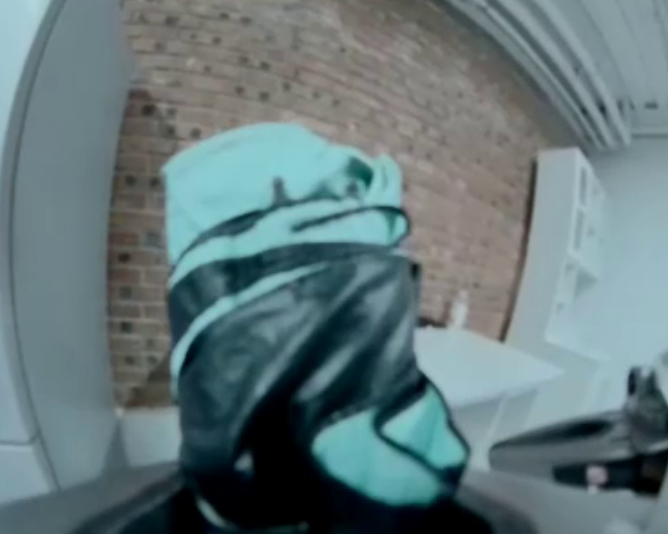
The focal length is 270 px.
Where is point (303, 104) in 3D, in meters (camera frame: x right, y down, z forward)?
(-0.094, -0.575, 0.915)

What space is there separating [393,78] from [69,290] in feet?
4.278

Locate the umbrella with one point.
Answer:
(301, 400)

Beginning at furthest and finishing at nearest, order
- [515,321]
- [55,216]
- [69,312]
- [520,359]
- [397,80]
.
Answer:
1. [515,321]
2. [397,80]
3. [520,359]
4. [69,312]
5. [55,216]

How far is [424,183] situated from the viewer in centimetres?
119.0

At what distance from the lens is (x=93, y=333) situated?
51.2cm

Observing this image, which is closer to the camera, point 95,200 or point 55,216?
point 55,216

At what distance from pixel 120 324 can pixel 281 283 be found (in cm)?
93.0

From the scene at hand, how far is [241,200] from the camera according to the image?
75 millimetres

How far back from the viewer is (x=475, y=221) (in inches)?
54.07

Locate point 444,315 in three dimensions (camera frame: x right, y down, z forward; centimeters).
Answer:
(56.9, 23.5, 134.8)

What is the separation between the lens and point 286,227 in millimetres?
73

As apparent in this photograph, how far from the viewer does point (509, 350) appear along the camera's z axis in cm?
101.7

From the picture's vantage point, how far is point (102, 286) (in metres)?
0.590

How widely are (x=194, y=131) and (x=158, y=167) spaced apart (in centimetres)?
15.9

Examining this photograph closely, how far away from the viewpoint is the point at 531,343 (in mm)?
1428

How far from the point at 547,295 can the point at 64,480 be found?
2079 millimetres

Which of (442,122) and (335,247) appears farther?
(442,122)
